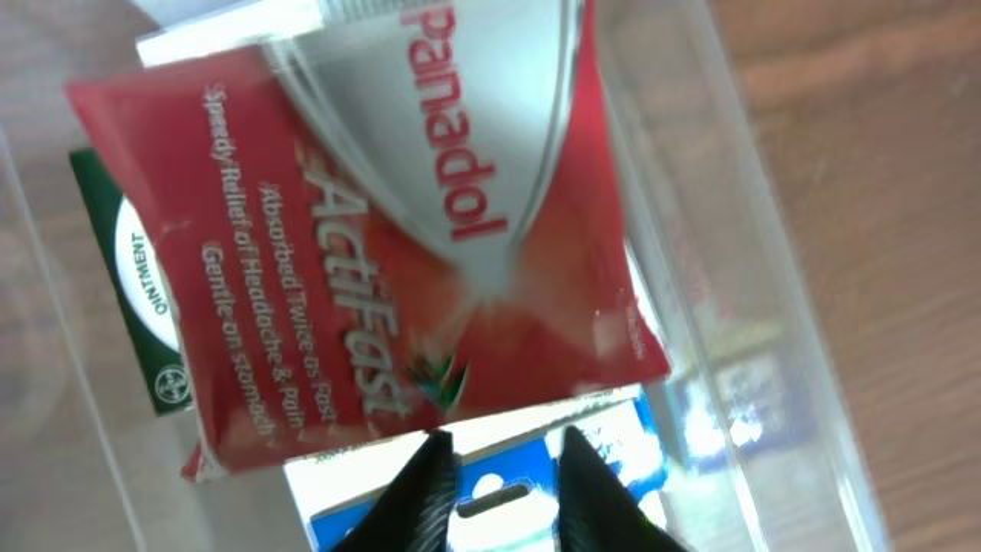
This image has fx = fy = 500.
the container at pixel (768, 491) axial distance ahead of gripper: 2 inches
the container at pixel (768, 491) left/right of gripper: right
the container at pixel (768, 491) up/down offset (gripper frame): 3 inches down
